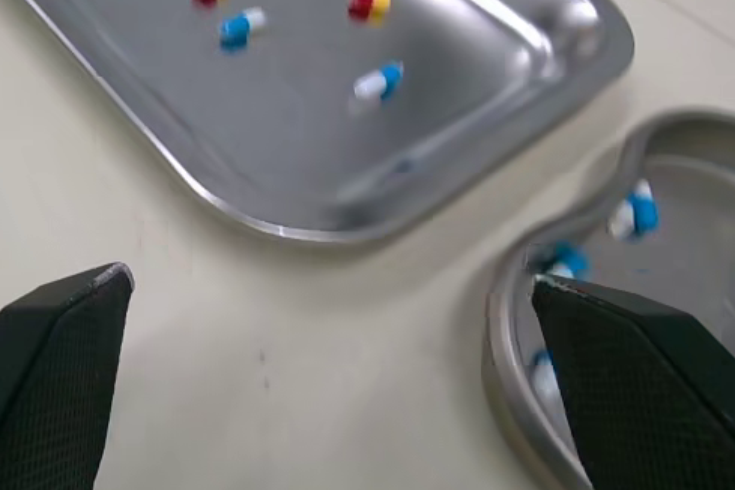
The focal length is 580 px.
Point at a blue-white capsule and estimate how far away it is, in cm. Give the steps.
Position in the image: (376, 86)
Endpoints: (355, 96), (402, 73)
Apparent size = √((402 - 355)² + (96 - 73)²) = 52 px
Physical size ≈ 2.2 cm
Distance = focal length × physical size / apparent size = 580 × 2.2 / 52 = 24.5 cm
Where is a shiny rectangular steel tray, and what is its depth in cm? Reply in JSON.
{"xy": [507, 41], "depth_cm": 26.4}
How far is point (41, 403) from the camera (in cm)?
6.6
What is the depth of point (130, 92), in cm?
18.4
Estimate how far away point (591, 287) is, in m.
0.089
